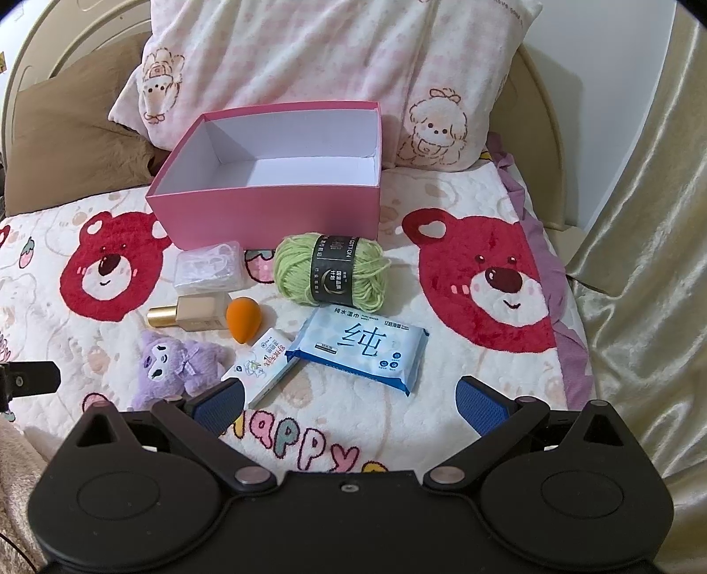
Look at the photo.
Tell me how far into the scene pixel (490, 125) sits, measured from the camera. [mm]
About 555 millimetres.
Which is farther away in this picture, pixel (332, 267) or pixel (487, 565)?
Pixel (332, 267).
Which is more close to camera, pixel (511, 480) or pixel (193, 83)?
Pixel (511, 480).
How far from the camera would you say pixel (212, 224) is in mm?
About 368 millimetres.
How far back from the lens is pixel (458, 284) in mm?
About 376 millimetres.
